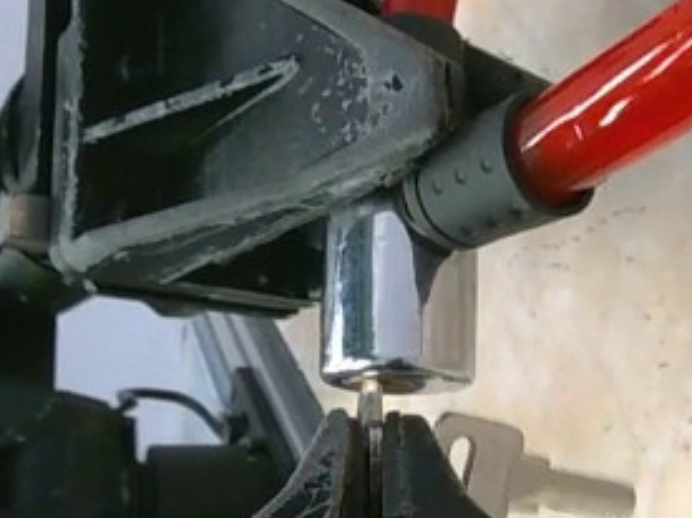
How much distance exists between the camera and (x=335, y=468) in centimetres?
11.4

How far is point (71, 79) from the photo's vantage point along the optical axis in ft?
0.608

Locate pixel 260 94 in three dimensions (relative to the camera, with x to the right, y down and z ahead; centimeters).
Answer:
(-1.4, -2.7, 16.6)

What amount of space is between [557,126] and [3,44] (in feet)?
2.125

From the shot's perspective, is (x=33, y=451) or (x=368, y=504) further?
(x=33, y=451)

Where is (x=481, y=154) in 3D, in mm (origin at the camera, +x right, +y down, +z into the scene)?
(19, -14, 136)

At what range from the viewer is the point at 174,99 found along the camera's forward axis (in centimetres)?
17.8

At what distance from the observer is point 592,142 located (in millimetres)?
121

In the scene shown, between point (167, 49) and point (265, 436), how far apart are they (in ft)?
1.194

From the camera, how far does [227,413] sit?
0.600 meters

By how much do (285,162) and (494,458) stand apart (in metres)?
0.059

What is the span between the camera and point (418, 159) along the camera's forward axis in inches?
5.82

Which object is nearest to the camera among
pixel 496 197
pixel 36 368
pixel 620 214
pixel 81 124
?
pixel 496 197

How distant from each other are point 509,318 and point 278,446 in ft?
0.820

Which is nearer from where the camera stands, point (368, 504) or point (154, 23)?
point (368, 504)

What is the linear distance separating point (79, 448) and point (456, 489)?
38.5cm

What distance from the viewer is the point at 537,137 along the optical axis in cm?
12.9

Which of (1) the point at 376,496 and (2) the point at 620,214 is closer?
(1) the point at 376,496

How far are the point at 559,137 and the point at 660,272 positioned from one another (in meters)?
0.110

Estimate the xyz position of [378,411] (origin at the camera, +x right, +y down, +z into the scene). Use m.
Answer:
(0.005, 0.022, 0.141)

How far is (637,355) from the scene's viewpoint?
0.230m

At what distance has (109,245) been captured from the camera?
17.3 centimetres

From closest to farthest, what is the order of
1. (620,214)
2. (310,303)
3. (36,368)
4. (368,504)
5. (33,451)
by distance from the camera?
(368,504) → (310,303) → (620,214) → (36,368) → (33,451)
